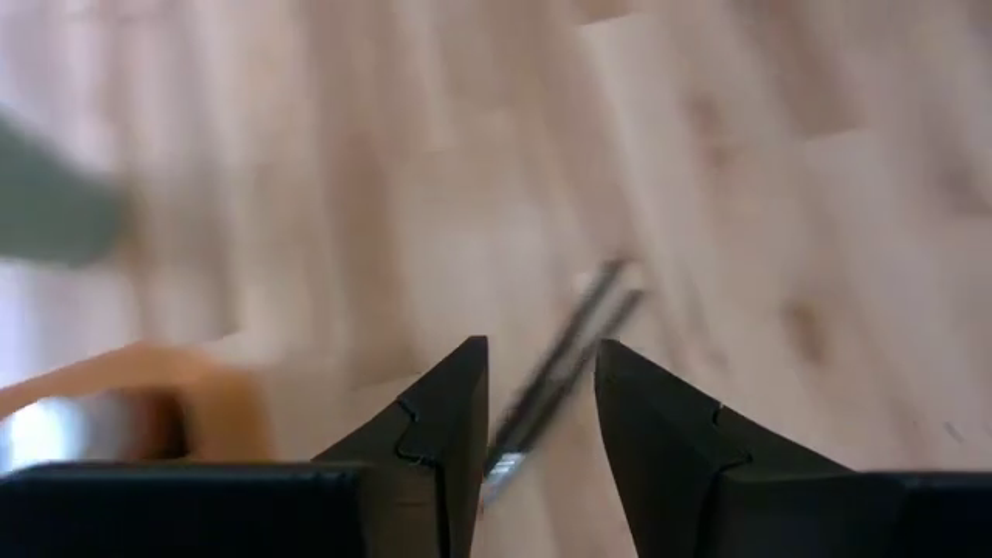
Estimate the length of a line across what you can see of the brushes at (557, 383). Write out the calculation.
Real size ≈ 2.2 cm
Opposite edges: (536, 367), (571, 393)
Apparent size = √((571 − 536)² + (393 − 367)²) = 44 px
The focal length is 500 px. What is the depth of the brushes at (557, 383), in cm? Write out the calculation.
Depth = focal length × real size / apparent size = 500 × 2.2 / 44 = 25.0 cm
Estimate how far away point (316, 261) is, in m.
0.273
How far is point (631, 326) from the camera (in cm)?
26.0
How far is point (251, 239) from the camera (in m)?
0.277
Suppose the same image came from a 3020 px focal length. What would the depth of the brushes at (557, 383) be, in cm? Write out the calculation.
Depth = focal length × real size / apparent size = 3020 × 2.2 / 44 = 151.0 cm
